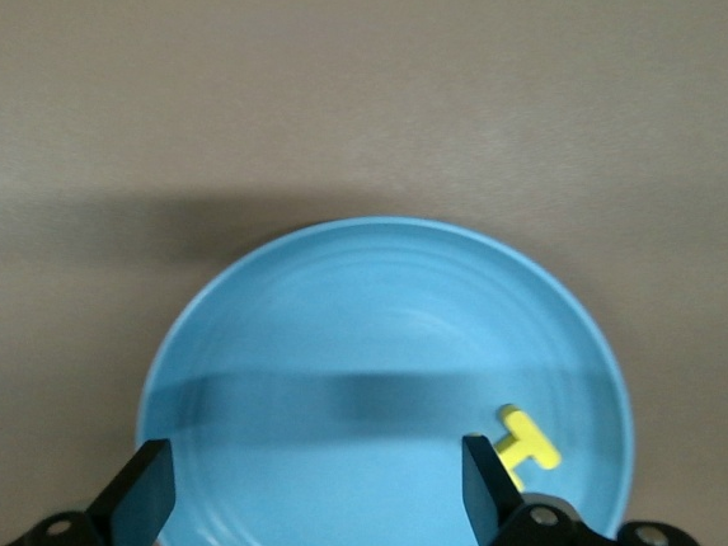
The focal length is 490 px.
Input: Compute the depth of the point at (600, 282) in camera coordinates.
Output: 21.4 centimeters
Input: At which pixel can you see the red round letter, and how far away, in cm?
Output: No red round letter visible
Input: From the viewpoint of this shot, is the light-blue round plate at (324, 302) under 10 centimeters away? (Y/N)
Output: N
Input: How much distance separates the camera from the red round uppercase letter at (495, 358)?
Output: Not in frame
